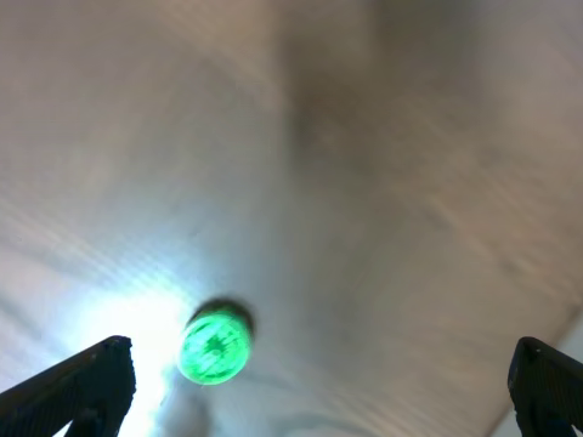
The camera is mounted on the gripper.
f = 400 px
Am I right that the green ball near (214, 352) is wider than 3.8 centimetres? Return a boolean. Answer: true
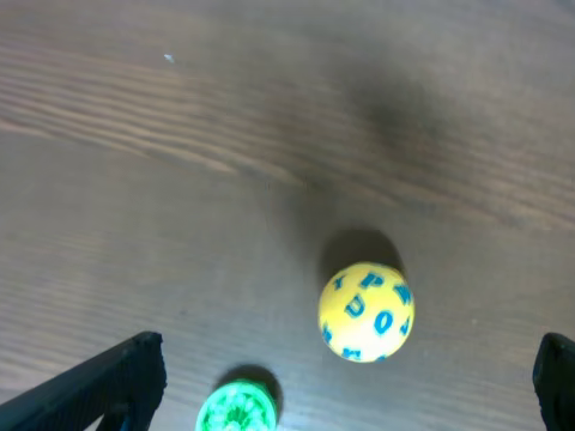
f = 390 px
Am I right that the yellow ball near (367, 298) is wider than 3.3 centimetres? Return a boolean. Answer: true
